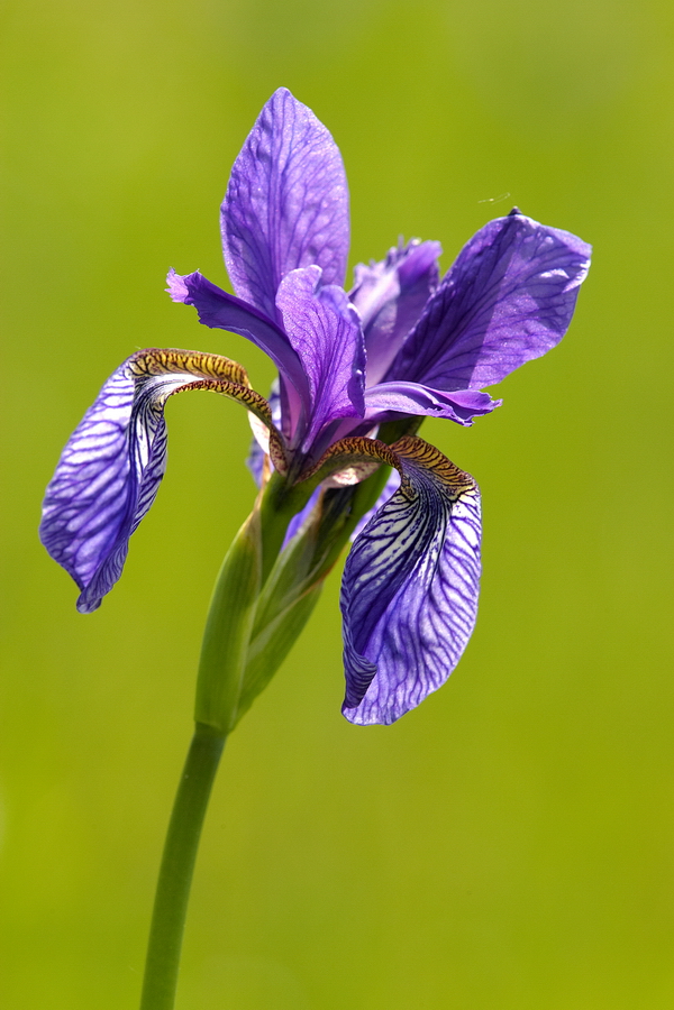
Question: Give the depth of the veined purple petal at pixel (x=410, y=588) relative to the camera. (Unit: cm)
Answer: 18.1 cm

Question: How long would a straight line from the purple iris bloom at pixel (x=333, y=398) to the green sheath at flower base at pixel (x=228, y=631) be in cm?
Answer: 3.3 cm

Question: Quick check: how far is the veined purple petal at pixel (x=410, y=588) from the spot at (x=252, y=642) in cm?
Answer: 2.2 cm

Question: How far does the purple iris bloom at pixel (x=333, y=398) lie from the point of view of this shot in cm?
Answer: 19.0 cm

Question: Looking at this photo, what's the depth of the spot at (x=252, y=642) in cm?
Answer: 18.7 cm

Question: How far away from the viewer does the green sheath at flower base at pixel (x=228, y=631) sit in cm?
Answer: 18.4 cm

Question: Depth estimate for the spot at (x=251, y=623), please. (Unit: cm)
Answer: 18.6 cm

